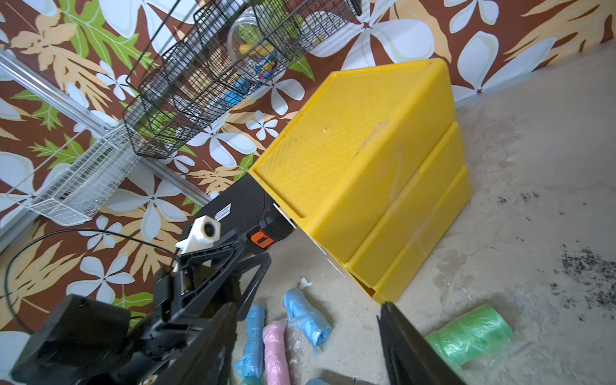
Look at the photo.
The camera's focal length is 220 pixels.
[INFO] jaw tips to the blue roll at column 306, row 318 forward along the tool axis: 16.5 cm
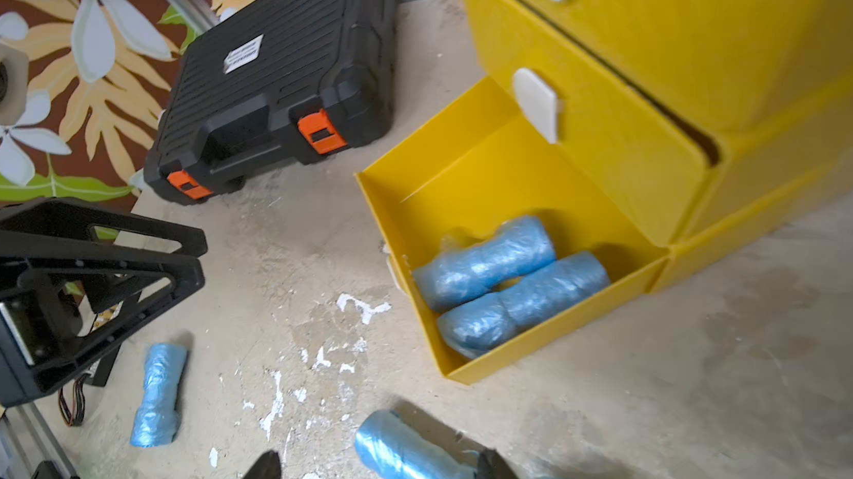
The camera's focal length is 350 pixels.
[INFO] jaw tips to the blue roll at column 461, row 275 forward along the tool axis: 16.7 cm
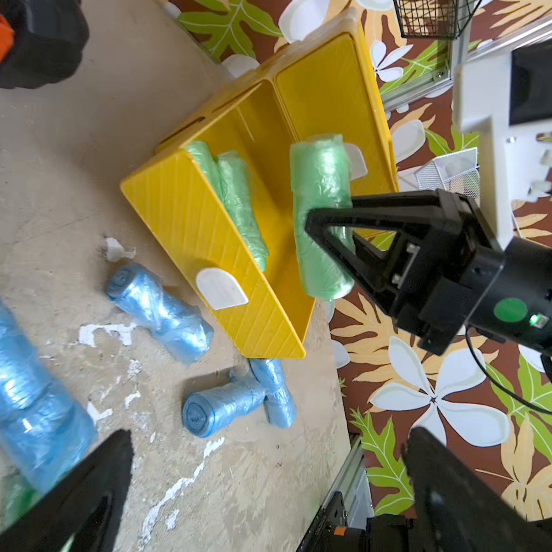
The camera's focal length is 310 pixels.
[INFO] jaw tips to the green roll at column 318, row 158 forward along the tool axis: 14.0 cm
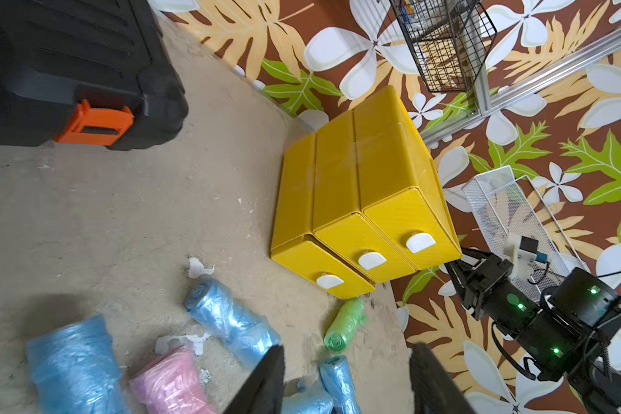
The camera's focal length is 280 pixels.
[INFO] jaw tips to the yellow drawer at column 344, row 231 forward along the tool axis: 24.3 cm
